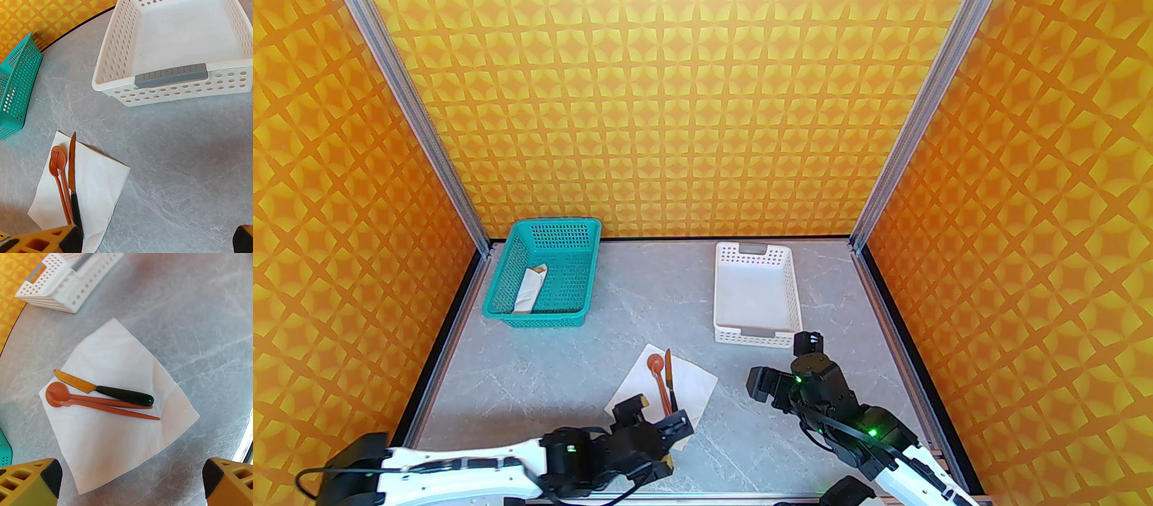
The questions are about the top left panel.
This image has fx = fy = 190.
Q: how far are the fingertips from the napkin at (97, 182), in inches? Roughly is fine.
8

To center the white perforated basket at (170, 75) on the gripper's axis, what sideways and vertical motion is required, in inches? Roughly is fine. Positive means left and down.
-1, -2

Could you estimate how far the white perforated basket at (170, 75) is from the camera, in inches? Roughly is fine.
7

